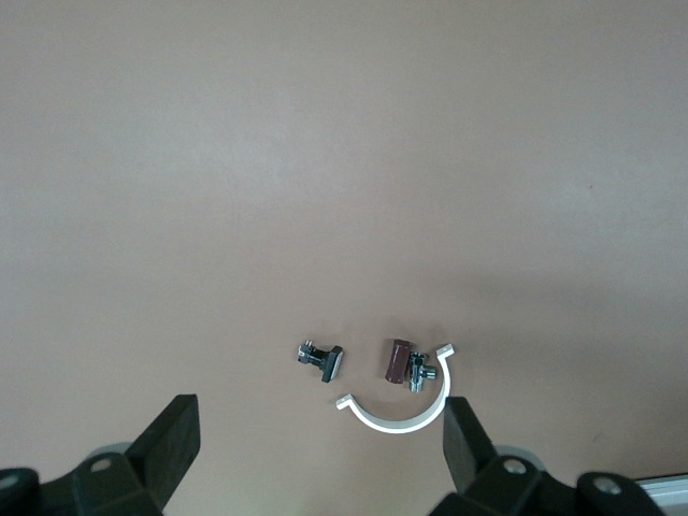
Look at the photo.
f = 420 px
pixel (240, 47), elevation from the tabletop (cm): 0
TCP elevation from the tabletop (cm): 47
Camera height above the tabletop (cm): 62
